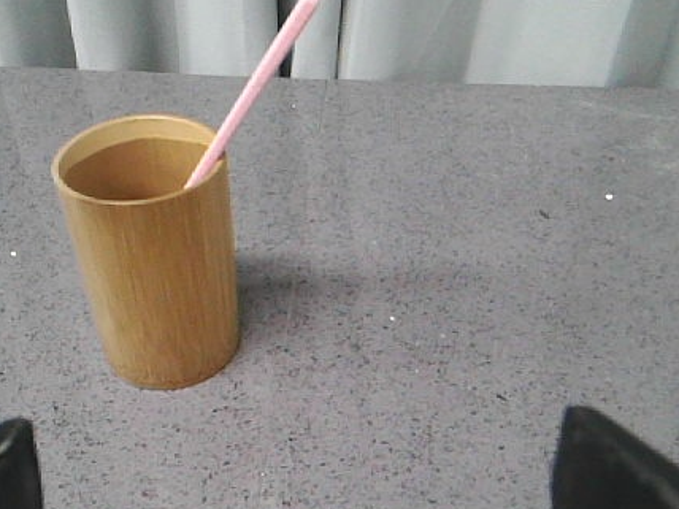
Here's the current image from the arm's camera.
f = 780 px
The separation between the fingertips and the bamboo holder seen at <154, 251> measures 26cm.
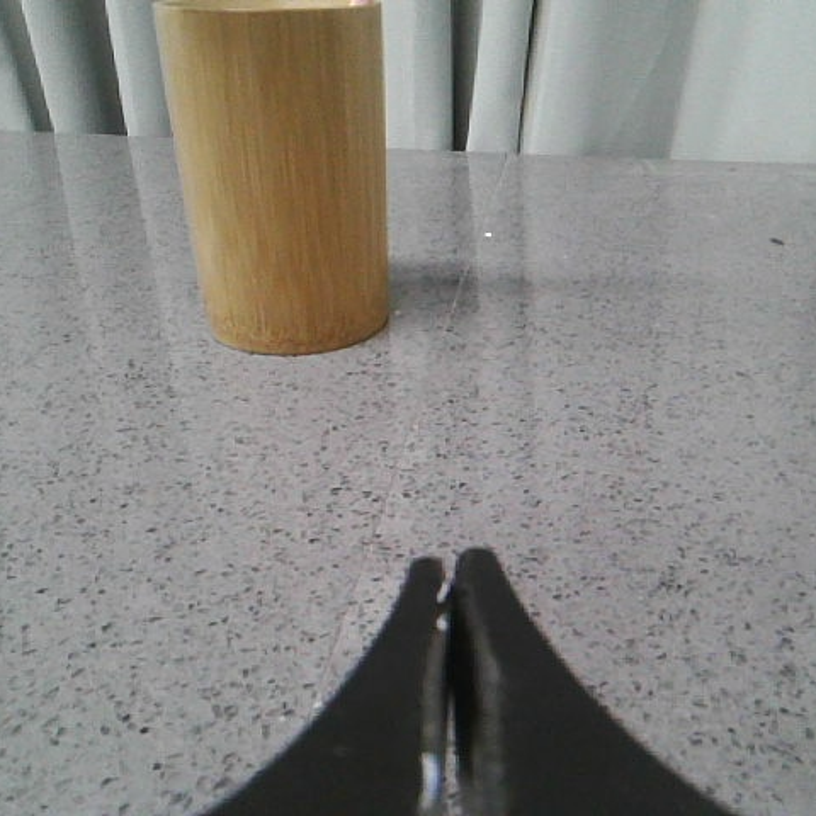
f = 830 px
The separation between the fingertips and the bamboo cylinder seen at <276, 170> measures 22cm.
